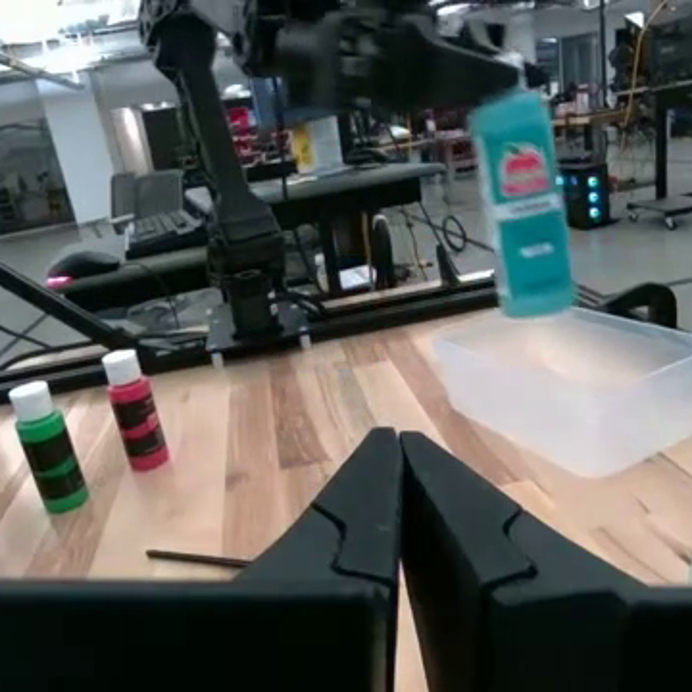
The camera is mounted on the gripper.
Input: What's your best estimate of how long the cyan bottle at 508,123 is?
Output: Roughly 5.4 inches at its longest.
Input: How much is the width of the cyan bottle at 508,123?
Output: I'd say 1.8 inches.
